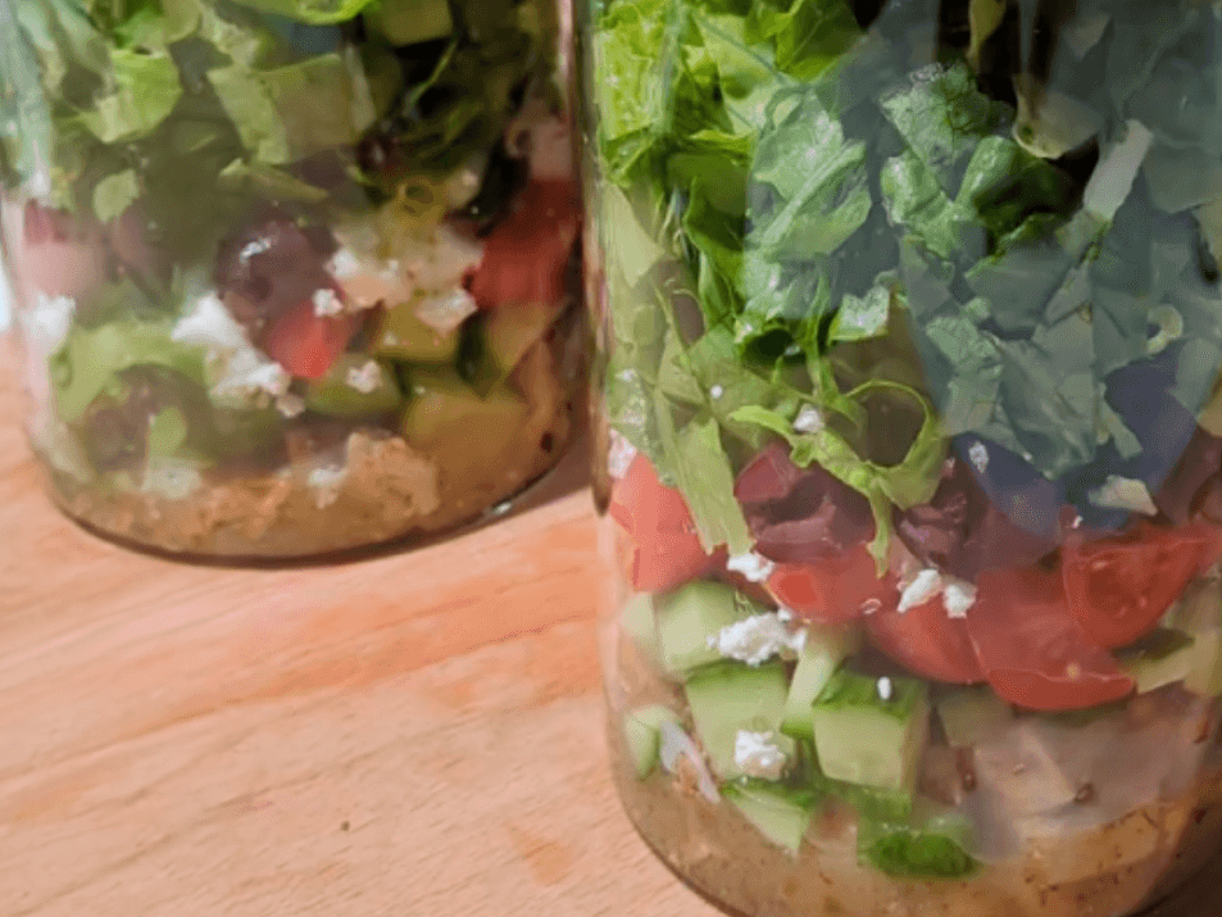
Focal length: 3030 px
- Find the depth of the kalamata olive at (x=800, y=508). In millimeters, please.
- ~404 mm.
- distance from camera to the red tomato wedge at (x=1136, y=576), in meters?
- ~0.407 m.
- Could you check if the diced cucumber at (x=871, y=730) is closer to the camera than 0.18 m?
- No.
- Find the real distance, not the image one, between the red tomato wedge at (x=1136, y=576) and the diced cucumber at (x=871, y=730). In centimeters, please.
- ~4.1 cm.
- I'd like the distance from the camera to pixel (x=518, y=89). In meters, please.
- ~0.506 m.
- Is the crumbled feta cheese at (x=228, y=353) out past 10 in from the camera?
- Yes.
